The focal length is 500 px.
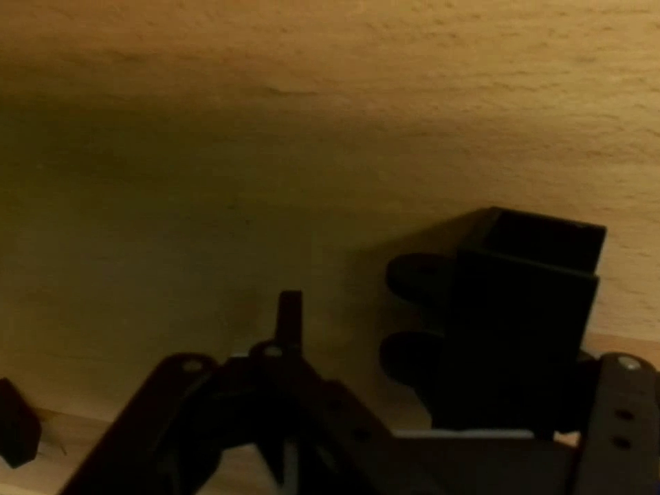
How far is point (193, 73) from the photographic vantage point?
0.517ft

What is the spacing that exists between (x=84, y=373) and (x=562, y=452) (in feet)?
0.736

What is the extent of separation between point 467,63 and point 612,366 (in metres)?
0.085

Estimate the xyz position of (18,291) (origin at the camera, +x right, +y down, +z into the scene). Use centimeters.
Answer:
(-14.2, 2.0, 22.2)

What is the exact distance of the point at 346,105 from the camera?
15.2cm

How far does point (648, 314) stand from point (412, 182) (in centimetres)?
8.6

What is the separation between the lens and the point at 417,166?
0.515 feet

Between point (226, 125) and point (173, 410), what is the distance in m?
0.098

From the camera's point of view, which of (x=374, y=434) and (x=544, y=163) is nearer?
(x=374, y=434)

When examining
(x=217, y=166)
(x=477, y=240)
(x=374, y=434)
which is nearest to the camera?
(x=374, y=434)

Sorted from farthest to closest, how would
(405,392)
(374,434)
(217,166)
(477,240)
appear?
(405,392), (217,166), (477,240), (374,434)

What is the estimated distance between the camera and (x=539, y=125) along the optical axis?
0.144 metres

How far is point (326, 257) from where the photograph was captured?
180mm

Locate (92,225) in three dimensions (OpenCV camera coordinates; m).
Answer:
(-0.094, -0.009, 0.195)

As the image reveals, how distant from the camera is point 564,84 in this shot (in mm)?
138

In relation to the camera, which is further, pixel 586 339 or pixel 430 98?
pixel 586 339

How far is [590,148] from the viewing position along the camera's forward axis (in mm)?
144

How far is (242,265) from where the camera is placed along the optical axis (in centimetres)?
19.0

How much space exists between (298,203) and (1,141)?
0.117m

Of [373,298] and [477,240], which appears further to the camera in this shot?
[373,298]

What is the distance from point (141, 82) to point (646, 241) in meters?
0.164

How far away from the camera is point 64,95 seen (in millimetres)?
170

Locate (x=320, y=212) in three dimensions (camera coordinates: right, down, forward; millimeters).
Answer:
(-3, -12, 172)
